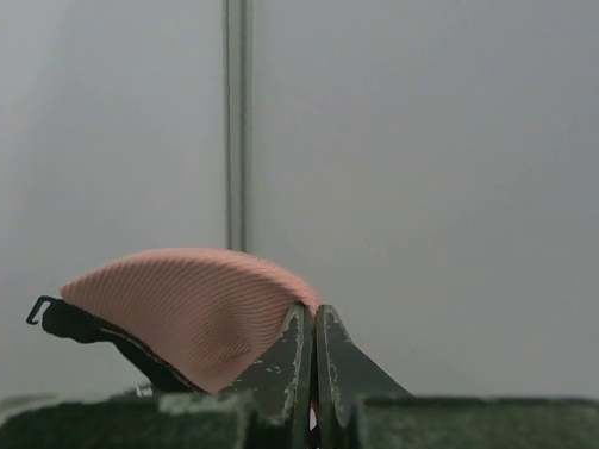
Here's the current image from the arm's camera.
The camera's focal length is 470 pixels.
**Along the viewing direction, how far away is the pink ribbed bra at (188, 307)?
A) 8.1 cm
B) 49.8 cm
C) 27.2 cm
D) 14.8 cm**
D)

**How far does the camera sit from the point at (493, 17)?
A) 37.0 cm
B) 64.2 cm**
A)

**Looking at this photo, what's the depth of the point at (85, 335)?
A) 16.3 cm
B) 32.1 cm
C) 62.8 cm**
A)

